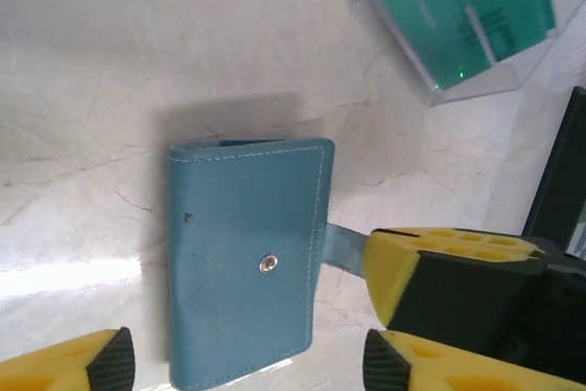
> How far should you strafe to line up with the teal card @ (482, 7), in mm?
111 millimeters right, more or less.
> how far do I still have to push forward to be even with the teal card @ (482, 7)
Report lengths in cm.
14.4 centimeters from the fingertips.
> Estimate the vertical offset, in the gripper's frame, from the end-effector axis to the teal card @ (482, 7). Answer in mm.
Shift 68 millimeters up.
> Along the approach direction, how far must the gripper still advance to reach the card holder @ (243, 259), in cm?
About 6.8 centimeters.
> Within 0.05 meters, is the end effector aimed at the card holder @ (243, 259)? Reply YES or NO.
YES.
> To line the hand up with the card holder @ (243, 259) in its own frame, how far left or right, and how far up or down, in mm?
You'd move 1 millimeter left and 22 millimeters down.
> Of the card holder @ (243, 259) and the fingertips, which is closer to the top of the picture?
The card holder @ (243, 259) is nearer the top of the picture than the fingertips.
